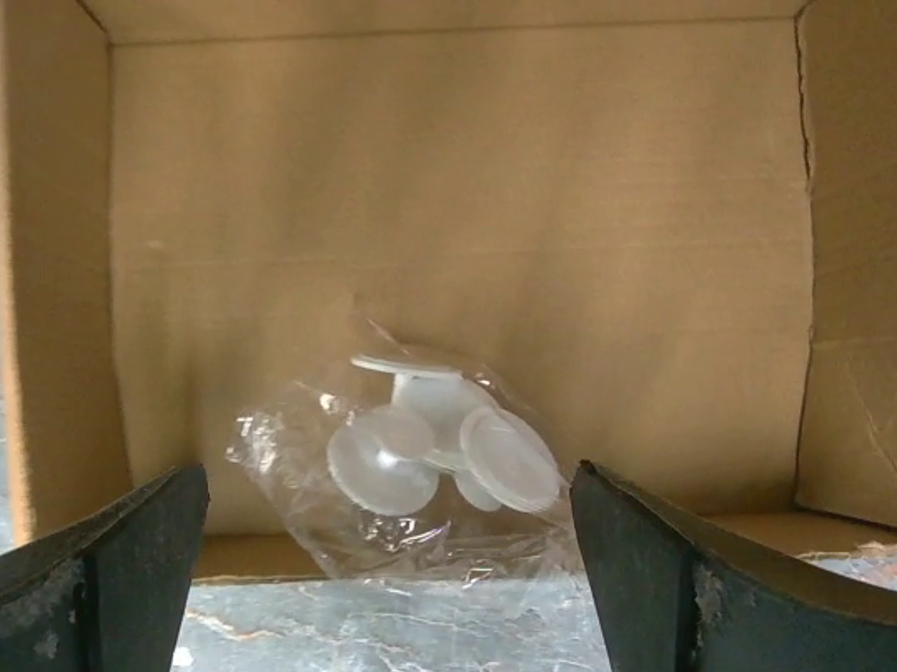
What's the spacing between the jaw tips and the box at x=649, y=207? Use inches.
6.1
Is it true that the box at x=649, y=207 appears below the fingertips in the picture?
no
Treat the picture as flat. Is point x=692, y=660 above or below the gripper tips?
below
